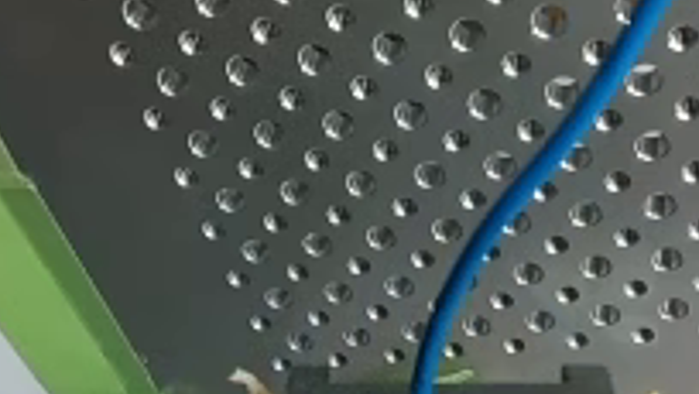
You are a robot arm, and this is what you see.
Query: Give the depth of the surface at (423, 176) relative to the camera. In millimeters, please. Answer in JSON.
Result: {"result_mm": 290}
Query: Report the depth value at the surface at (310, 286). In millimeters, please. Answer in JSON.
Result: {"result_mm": 323}
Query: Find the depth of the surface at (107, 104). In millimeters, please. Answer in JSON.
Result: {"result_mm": 292}
